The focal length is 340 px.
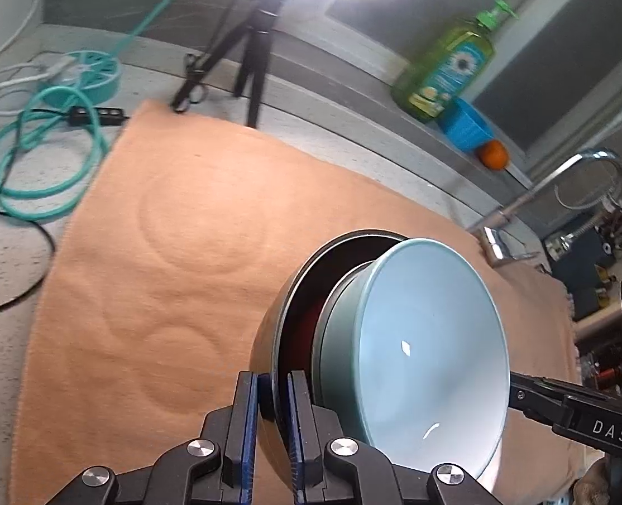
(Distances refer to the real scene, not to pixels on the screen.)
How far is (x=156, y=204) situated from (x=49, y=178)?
0.13 meters

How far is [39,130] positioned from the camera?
0.27 metres

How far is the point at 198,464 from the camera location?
2.55 inches

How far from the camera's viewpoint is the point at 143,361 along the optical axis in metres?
0.20

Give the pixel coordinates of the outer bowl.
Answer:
(279, 329)

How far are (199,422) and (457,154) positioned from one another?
23.66 inches

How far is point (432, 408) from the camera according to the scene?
138mm

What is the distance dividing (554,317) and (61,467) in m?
0.81

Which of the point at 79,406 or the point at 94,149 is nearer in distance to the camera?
the point at 79,406

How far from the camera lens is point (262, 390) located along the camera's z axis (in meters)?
0.11

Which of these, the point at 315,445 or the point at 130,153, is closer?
the point at 315,445

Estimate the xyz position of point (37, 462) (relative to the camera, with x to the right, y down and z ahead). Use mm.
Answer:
(-162, 123, 126)

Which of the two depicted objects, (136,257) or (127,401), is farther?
(136,257)

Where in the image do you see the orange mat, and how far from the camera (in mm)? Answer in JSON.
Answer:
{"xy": [190, 268], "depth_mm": 255}

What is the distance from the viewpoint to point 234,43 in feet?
1.06

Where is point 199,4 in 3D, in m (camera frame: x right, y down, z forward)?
(-0.138, -0.346, 0.361)

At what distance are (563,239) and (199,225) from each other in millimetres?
644

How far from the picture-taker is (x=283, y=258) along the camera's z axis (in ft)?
1.00

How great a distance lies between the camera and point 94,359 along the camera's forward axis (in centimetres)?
18.4
